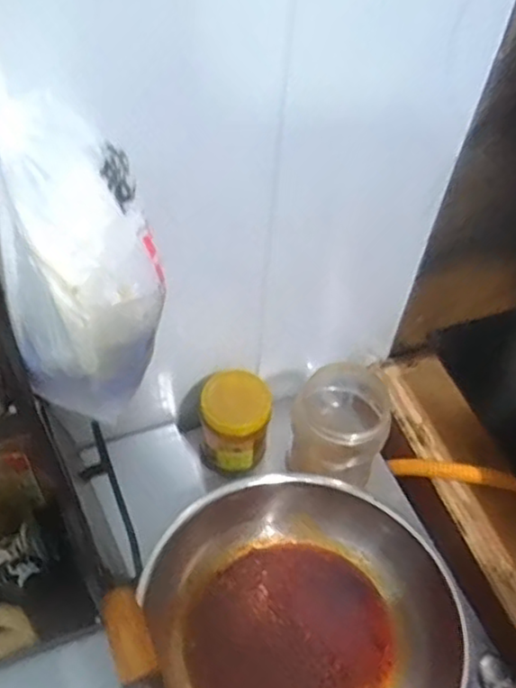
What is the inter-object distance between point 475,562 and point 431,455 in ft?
0.424

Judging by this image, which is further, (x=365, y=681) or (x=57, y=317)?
(x=365, y=681)

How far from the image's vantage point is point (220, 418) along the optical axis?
689 mm

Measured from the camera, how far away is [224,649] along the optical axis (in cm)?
60.9

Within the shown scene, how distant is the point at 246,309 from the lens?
74.4 centimetres

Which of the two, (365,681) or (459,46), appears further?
(365,681)

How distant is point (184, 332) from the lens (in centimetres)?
76.1

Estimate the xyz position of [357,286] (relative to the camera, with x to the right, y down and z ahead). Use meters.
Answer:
(0.108, -0.061, 0.752)

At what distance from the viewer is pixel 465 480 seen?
731 millimetres

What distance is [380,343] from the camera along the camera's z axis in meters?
0.839

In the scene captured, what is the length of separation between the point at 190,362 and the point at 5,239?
18.38 inches

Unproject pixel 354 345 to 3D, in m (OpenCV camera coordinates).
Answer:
(0.117, 0.004, 0.840)

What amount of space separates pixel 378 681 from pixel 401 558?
0.114 m

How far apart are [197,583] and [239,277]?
0.307 meters

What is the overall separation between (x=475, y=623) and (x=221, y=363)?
1.282 feet

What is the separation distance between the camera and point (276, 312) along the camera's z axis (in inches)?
29.82

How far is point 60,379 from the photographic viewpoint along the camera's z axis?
383mm

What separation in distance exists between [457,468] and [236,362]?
275 mm

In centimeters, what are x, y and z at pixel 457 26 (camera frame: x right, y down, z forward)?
(14.1, -22.3, 51.8)

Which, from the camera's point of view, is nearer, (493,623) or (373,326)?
(493,623)

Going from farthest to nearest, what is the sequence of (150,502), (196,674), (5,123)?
(150,502)
(196,674)
(5,123)

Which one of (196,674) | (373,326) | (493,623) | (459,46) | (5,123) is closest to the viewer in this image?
(5,123)

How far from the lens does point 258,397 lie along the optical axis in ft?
2.307
